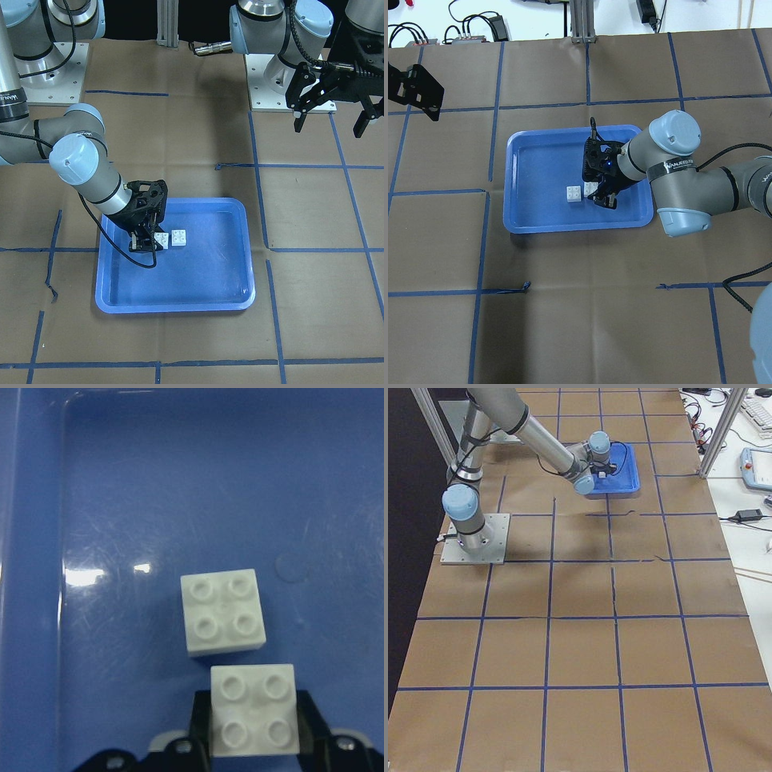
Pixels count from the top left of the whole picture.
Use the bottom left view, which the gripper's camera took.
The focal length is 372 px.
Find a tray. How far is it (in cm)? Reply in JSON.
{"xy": [23, 548], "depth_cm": 15.7}
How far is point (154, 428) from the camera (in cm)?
20.6
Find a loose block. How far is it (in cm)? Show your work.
Position in the image: (223, 611)
Edges: (184, 616), (261, 607)
Size in the image = sqrt((261 - 184)^2 + (616 - 607)^2) = 78 px
Physical size: about 3.3 cm
Distance from the camera = focal length * physical size / size in the image = 372 * 3.3 / 78 = 15.7 cm
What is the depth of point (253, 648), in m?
0.166
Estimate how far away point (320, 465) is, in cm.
20.5
